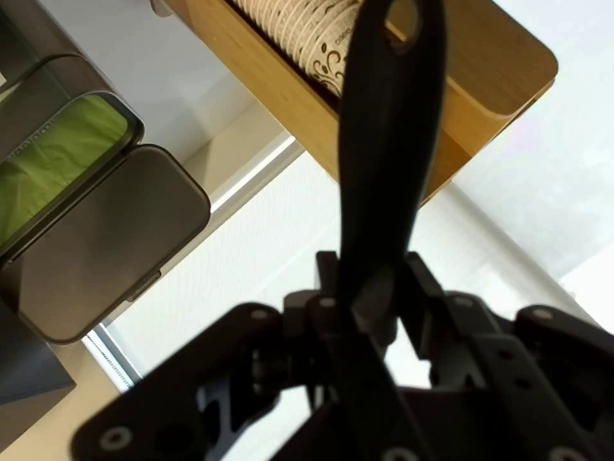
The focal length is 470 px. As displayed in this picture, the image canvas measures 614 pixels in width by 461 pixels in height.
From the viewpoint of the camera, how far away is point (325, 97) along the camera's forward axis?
464 mm

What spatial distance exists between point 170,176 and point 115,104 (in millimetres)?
89

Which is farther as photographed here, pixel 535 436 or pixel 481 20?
pixel 481 20

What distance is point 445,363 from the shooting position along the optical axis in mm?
123

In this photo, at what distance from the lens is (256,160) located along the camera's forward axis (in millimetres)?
1075

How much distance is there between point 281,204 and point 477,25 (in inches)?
29.54

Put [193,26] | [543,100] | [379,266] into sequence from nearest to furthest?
[379,266], [193,26], [543,100]

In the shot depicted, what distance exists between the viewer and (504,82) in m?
0.401

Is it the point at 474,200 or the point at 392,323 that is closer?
the point at 392,323

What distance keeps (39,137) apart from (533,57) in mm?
453

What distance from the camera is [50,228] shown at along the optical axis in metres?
0.456

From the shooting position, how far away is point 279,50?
465 millimetres

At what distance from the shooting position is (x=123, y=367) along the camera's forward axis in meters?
1.007

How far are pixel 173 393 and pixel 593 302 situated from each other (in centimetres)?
122.0

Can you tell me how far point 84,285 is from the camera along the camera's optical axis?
1.523 feet

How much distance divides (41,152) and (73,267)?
11.7 centimetres

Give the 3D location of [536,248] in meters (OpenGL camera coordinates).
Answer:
(0.523, -0.041, -1.109)

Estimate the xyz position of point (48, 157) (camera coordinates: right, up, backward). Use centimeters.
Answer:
(-25.2, 7.1, -44.4)

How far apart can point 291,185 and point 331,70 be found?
701 millimetres

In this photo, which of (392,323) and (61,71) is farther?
(61,71)

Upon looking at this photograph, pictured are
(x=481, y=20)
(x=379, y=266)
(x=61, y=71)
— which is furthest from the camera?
(x=481, y=20)

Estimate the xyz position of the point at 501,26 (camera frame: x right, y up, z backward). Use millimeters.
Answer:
(168, 177, -419)

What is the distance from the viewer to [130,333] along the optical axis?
109.4 centimetres
